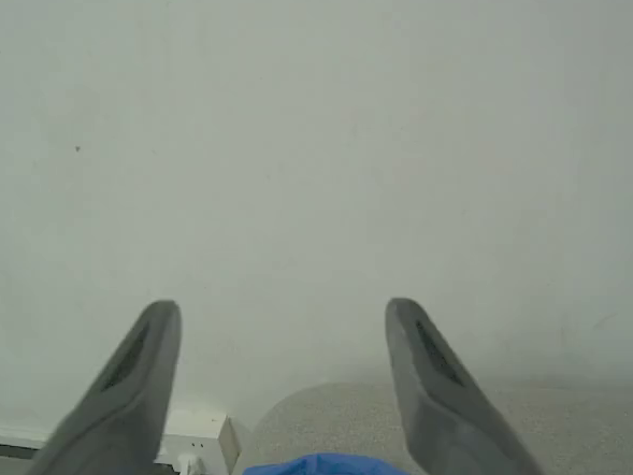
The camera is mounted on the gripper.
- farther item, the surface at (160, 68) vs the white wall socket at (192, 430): The white wall socket at (192, 430)
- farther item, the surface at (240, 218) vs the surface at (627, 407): The surface at (240, 218)
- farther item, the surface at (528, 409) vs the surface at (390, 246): The surface at (390, 246)
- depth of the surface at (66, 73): 0.510 metres
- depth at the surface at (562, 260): 0.529 metres
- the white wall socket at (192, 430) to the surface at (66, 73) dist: 0.500 metres
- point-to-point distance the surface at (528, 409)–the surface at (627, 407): 0.080 metres
